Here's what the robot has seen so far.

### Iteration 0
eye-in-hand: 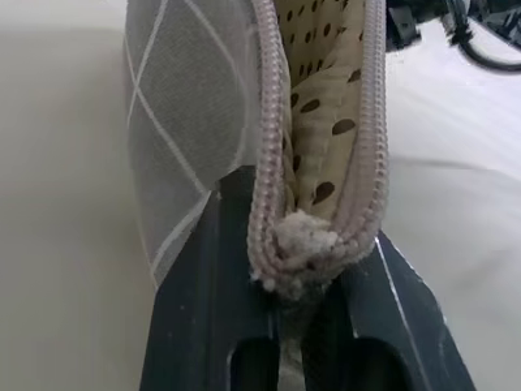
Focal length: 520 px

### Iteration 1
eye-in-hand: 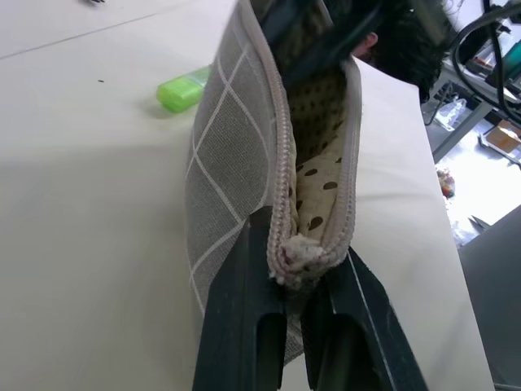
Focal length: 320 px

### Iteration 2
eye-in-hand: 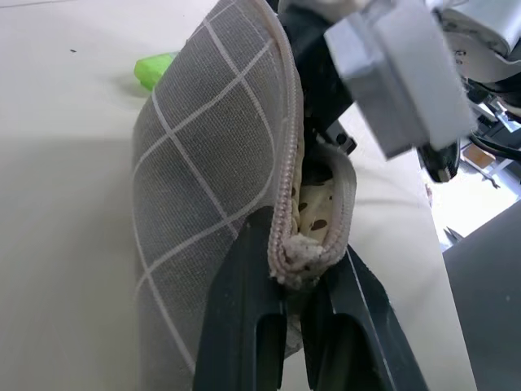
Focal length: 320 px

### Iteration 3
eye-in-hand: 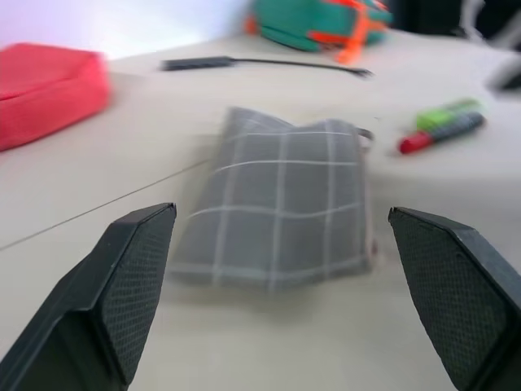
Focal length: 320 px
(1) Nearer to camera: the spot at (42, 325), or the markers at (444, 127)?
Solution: Pretty sure it's the spot at (42, 325).
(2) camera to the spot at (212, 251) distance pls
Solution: The depth is 7.1 inches.
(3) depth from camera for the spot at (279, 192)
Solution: The spot at (279, 192) sits about 8.3 inches away.
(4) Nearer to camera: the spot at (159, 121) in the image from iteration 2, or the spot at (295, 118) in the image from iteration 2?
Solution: It's the spot at (295, 118) in the image from iteration 2.
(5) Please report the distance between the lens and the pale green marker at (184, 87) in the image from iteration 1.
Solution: The depth is 11.6 inches.
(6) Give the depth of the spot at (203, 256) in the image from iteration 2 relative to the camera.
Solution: Its depth is about 4.0 inches.
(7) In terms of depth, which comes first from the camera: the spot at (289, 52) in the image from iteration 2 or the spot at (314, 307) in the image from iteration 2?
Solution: The spot at (314, 307) in the image from iteration 2, it seems.
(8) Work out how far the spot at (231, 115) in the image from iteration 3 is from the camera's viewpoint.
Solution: Maybe 12.1 inches.
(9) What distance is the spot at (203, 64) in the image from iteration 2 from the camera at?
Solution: The spot at (203, 64) in the image from iteration 2 sits about 4.4 inches away.
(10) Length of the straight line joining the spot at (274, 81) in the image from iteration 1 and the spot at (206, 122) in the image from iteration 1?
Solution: Somewhere around 1.9 inches.
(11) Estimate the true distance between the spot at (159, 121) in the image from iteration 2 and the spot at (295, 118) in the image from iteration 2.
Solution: It comes to 2.2 inches.
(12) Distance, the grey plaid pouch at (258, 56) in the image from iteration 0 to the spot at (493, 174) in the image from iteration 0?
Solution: It comes to 13.7 inches.
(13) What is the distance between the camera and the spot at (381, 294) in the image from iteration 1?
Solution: I'd estimate 2.5 inches.
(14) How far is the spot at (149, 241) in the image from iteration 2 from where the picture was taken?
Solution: 4.3 inches, roughly.
